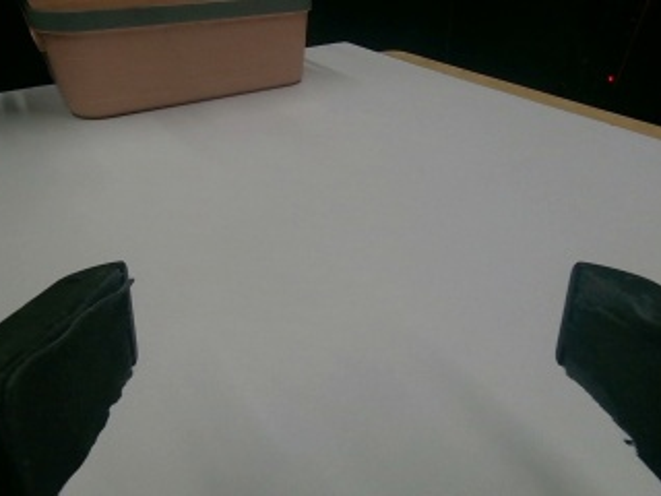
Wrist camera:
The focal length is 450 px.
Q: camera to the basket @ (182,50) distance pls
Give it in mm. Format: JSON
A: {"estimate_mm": 405}
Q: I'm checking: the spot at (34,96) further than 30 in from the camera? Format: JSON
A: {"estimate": false}
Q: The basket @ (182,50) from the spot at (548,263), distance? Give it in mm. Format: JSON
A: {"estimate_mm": 354}
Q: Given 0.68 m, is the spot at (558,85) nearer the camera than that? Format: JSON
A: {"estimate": false}
